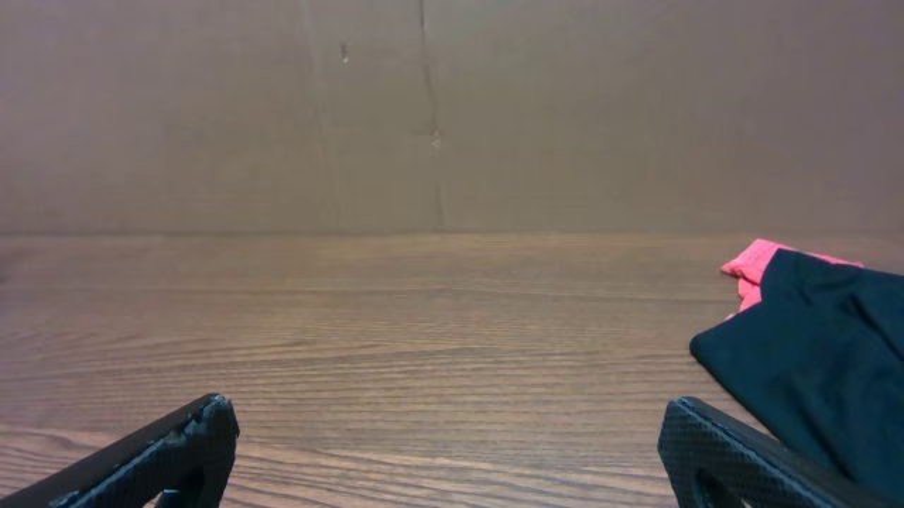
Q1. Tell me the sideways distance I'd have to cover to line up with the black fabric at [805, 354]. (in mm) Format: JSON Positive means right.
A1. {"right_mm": 272}

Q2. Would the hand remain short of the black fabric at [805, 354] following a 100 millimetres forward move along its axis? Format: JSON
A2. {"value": true}

